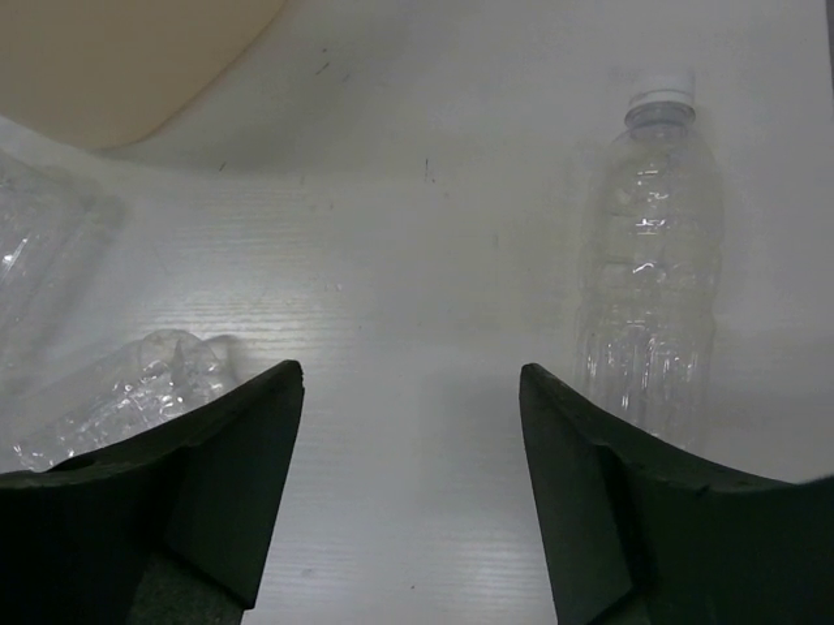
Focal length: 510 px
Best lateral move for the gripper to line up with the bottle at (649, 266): right.
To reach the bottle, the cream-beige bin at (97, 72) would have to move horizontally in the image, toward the right.
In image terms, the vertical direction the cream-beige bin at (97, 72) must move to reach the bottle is down.
